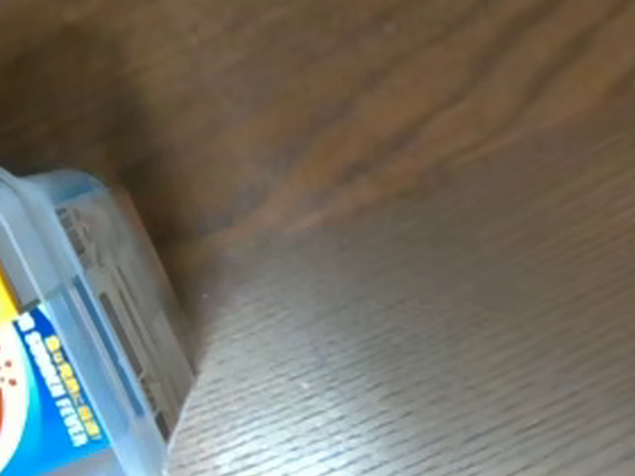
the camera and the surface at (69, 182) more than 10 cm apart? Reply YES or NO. YES
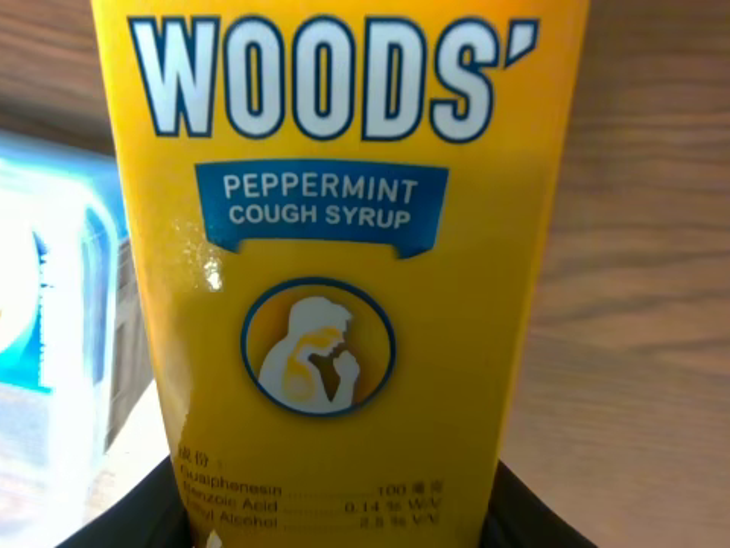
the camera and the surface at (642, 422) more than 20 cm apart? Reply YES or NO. YES
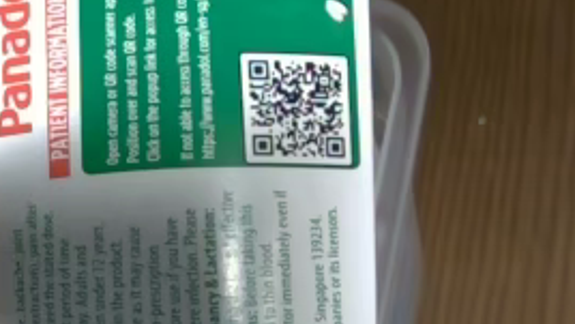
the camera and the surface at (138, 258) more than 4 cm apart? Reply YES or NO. YES
